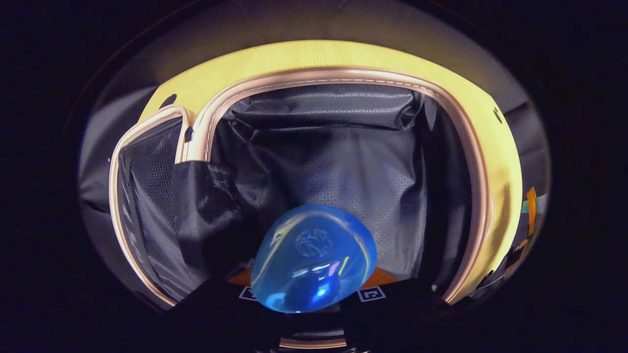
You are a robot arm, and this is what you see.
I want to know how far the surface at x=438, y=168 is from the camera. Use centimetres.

11 cm

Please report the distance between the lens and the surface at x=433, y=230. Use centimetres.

11 cm

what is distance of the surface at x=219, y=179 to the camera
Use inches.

4 in

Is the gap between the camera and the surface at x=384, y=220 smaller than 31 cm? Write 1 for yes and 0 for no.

1

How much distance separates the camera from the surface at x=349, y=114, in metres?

0.12 m

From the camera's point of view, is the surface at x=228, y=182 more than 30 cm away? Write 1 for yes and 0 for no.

0

